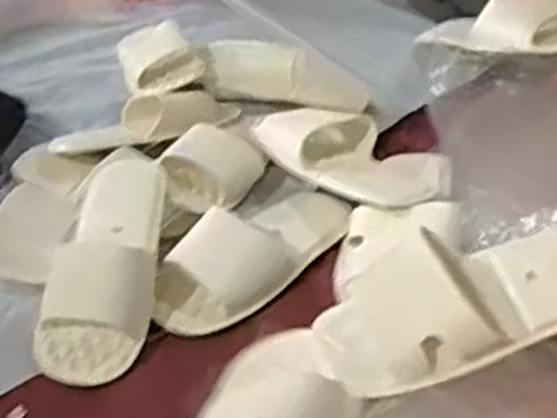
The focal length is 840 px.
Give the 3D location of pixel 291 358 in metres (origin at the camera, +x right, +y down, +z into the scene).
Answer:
(0.007, 0.089, 0.507)

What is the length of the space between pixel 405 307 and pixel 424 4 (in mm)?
1200

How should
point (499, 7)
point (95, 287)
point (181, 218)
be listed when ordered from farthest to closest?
point (499, 7), point (181, 218), point (95, 287)

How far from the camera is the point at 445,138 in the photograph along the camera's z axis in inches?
39.65

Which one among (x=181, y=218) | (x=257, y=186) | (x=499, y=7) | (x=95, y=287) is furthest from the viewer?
(x=499, y=7)

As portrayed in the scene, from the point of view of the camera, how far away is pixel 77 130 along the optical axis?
106.2cm

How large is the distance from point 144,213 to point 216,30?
1.744 feet

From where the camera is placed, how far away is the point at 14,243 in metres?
0.876

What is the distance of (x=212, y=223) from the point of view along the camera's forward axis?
85.4cm

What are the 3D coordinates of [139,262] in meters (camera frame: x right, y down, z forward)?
(-0.133, 0.051, 0.799)

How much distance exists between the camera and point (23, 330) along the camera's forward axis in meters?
0.809

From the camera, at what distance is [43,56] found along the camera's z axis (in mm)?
1259

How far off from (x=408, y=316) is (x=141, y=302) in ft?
0.793

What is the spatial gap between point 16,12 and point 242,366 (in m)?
0.975

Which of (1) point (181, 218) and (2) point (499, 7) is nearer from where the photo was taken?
(1) point (181, 218)

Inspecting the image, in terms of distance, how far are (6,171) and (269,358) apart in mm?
570

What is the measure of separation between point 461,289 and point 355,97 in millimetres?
423

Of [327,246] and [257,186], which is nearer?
[327,246]

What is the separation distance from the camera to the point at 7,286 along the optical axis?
33.24 inches

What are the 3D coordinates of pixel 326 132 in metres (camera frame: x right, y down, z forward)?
(0.055, -0.090, 0.995)

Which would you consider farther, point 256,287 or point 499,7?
point 499,7

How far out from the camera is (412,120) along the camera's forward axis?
43.09 inches

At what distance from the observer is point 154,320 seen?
2.603ft
